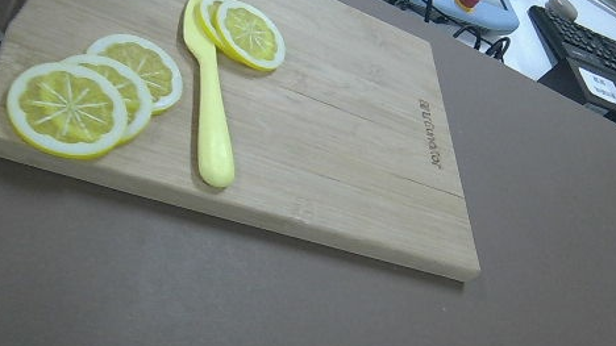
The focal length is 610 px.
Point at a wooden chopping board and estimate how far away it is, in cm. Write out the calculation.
Position in the image: (346, 163)
Opposite edges: (19, 12), (458, 178)
Size in the image = sqrt((458 - 19)**2 + (178 - 12)**2) = 469 px
Physical size ~ 31.9 cm
Depth = focal length * physical size / size in the image = 610 * 31.9 / 469 = 41.5 cm
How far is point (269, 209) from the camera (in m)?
0.357
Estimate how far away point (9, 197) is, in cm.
30.0
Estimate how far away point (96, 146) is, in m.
0.311
